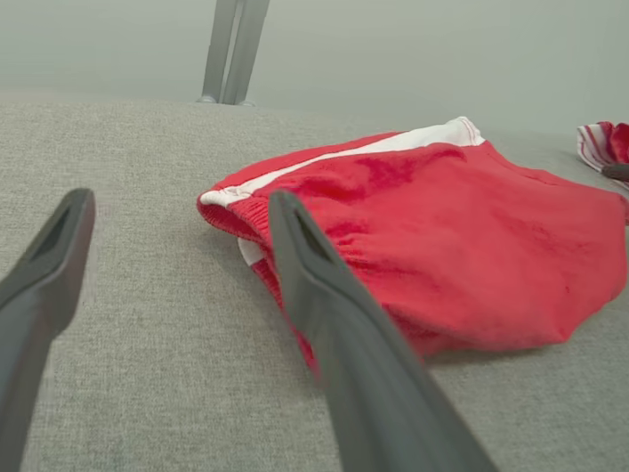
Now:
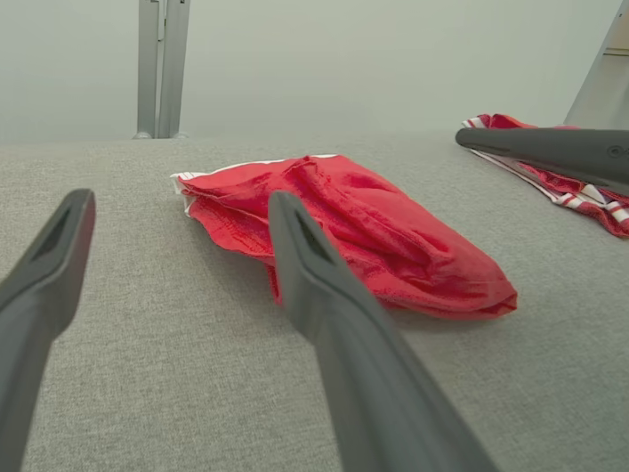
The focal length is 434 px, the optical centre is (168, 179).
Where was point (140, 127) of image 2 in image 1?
[205, 90]
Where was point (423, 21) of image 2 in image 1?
[534, 8]
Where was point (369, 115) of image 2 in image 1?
[453, 105]
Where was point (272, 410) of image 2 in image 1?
hidden
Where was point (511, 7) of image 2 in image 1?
out of view
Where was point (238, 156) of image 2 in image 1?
[326, 134]
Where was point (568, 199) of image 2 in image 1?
out of view
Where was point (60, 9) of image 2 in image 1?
out of view
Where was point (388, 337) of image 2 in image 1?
on the gripper
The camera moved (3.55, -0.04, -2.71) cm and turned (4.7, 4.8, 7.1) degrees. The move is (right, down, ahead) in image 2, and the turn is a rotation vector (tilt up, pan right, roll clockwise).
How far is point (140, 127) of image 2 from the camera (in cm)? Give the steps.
In image 1: (205, 90)
Lens distortion: small
With the camera's turn undone = (205, 90) rotated by (-4.7, -4.8, -7.1) degrees = (159, 125)
Parallax in x = 159 - 140 = 19 px
Pixels from centre = 159 - 168 = -9 px
Depth = (focal length * move right - pixels from centre * move ahead) / parallax = (434 * 3.55 - (-9) * (-2.71)) / 19 = (1540.7 - 24.39) / 19 = 1516.31 / 19 = 79.8 cm
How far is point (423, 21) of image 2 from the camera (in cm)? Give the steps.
In image 1: (534, 8)
Lens distortion: too large to triangulate
Estimated depth ≈ 79.2 cm
